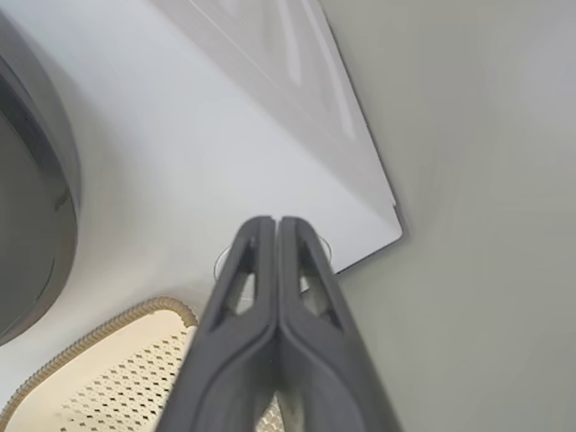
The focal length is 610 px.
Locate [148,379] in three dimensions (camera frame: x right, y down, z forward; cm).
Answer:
(-13.4, 15.5, 59.7)

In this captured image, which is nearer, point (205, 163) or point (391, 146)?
point (205, 163)

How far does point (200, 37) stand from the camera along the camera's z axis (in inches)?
14.48

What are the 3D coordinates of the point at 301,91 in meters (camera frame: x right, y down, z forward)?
(0.011, -0.099, 0.483)

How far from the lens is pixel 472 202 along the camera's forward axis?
0.520 metres

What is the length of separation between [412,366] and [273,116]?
0.224 m

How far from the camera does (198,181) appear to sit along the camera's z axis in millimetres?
439

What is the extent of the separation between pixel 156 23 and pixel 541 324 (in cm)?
32.7

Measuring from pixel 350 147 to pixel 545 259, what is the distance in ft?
0.562

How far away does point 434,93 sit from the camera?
60.3 cm

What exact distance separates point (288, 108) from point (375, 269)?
0.186 meters

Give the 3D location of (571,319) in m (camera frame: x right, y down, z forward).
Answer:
(0.189, 0.068, 0.426)

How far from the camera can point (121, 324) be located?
1.784 feet

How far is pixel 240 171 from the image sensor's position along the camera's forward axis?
0.438 meters

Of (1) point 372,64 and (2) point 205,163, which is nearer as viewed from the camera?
(2) point 205,163

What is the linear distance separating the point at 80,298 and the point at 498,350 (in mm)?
335

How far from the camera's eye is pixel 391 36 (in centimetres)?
68.3

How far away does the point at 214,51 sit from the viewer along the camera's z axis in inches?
14.70

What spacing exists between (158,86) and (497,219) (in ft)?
0.952

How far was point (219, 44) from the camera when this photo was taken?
386 millimetres
